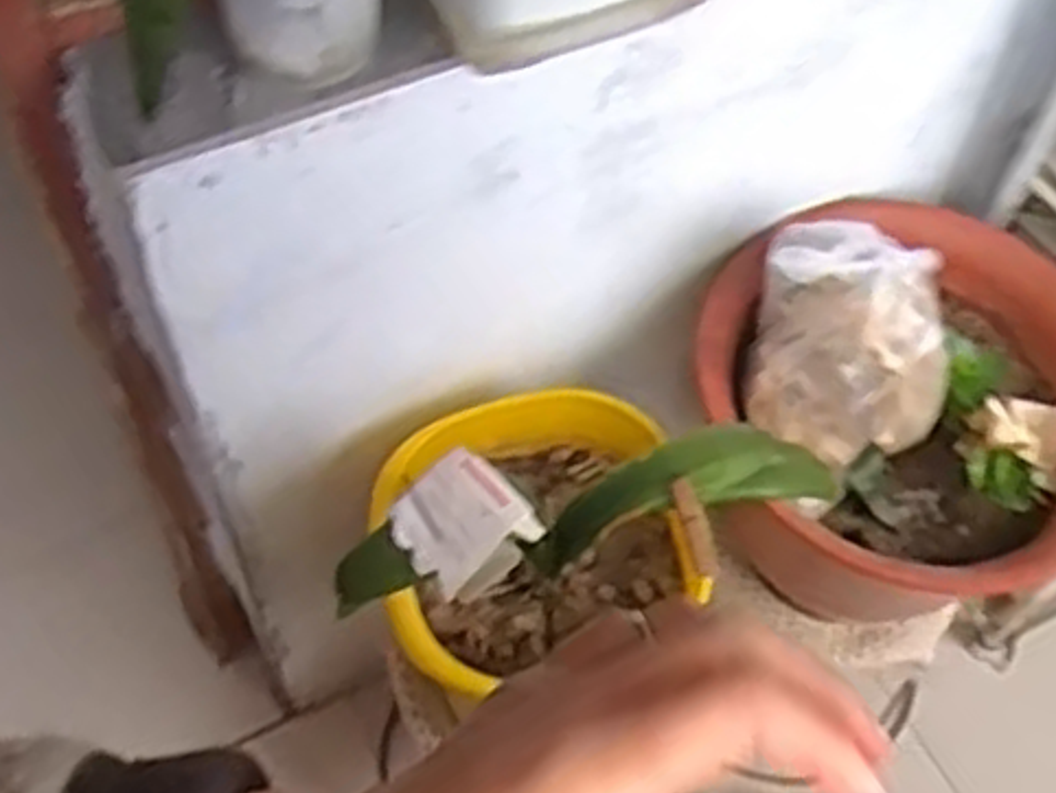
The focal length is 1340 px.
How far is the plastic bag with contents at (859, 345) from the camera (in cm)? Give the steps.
Edge pixels: (845, 220), (845, 469)
Actual span ≈ 18.0 cm
Apparent span = 469 - 220 = 249 px
Distance from the camera = focal length * actual span / apparent span = 1340 * 18.0 / 249 = 96.9 cm
